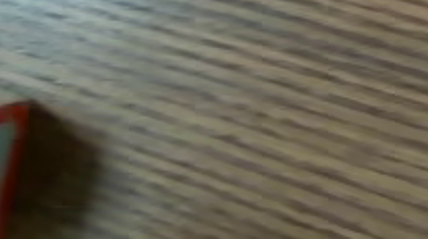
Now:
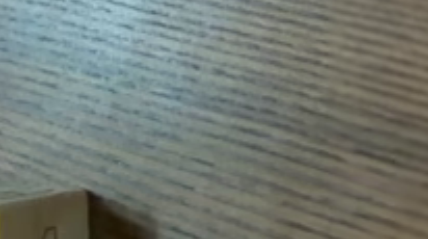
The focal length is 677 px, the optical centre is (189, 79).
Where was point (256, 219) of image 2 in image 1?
out of view
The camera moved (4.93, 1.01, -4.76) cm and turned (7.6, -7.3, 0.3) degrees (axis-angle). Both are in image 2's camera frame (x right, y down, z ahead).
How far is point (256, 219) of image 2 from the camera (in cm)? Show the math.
In image 1: out of view, so can't triangulate
Estimated depth ≈ 12.9 cm
